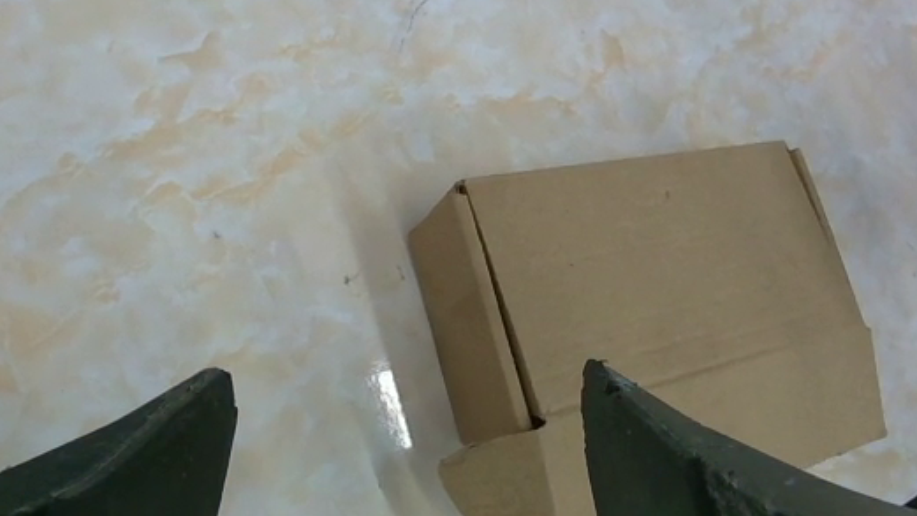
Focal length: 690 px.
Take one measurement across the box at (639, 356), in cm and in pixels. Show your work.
Real span ≈ 18.6 cm
Opposite edges: (446, 382), (865, 326)
Span in the image = sqrt((865 - 446)^2 + (382 - 326)^2) = 423 px
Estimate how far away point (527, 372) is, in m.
0.234
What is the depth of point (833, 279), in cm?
29.8
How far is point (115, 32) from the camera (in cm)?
27.2
